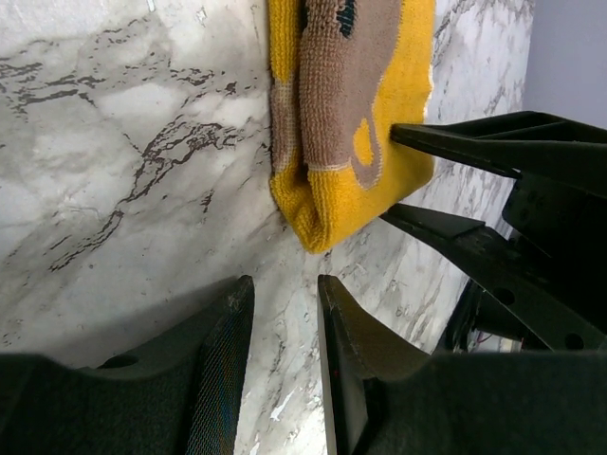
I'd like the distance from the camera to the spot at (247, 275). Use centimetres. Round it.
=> approximately 14 centimetres
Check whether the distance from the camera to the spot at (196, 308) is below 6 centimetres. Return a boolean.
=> false
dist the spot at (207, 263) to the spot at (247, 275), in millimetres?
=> approximately 16 millimetres
